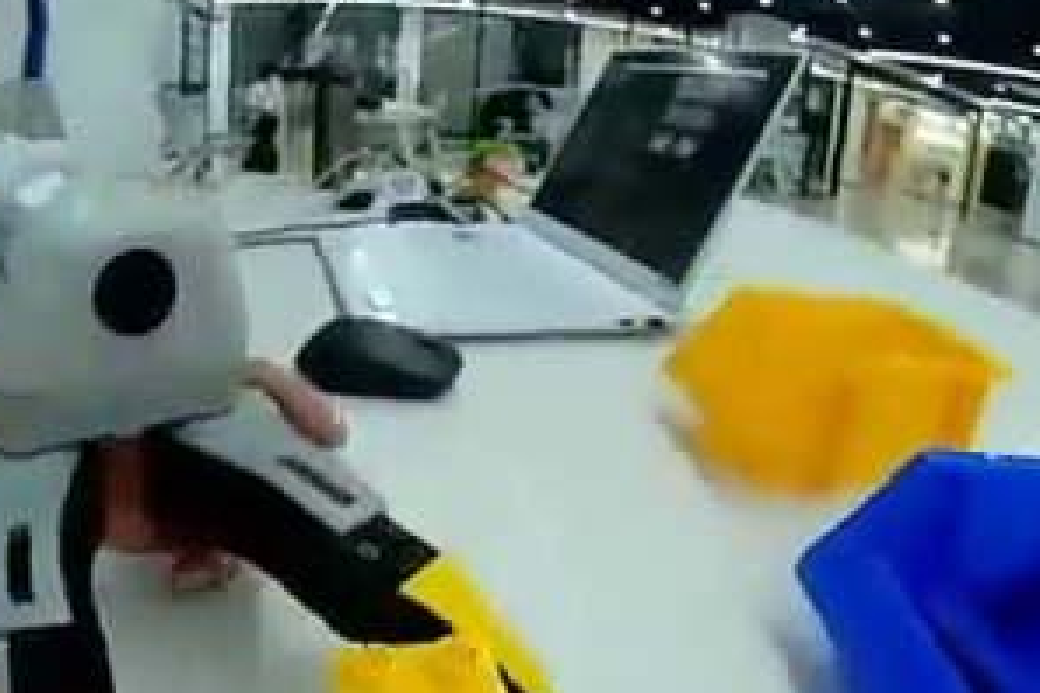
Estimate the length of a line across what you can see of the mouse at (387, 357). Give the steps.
True span ~ 9.4 cm
Edge pixels: (299, 357), (460, 357)
Apparent span = 460 - 299 = 161 px
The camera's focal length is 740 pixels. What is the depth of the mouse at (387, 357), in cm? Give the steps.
Distance = focal length * true span / apparent span = 740 * 9.4 / 161 = 43.2 cm
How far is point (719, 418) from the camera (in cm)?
37.3
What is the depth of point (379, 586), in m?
0.17
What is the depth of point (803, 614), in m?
0.27
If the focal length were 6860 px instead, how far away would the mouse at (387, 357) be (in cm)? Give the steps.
Distance = focal length * true span / apparent span = 6860 * 9.4 / 161 = 400.5 cm
